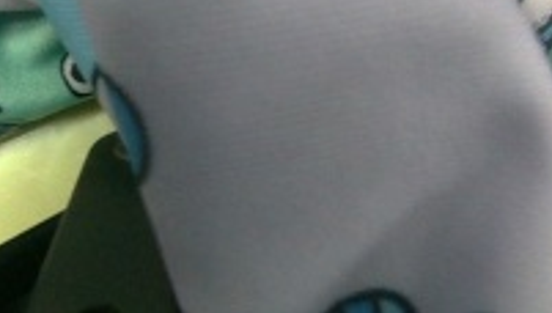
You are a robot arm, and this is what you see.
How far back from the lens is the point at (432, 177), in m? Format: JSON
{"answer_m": 0.06}

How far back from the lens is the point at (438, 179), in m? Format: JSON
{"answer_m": 0.06}

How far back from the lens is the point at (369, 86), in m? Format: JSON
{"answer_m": 0.06}

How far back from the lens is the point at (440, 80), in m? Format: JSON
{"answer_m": 0.06}

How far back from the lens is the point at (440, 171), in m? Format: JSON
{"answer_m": 0.06}

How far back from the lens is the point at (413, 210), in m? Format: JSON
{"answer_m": 0.06}

